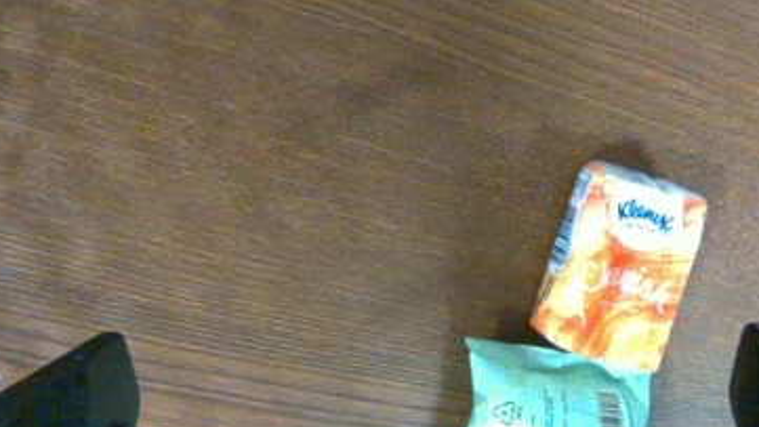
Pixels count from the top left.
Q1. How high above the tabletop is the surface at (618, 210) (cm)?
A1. 2.5 cm

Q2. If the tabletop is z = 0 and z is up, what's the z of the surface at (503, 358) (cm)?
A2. 1.8 cm

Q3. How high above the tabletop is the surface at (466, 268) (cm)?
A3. 0.0 cm

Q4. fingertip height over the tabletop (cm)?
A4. 19.1 cm

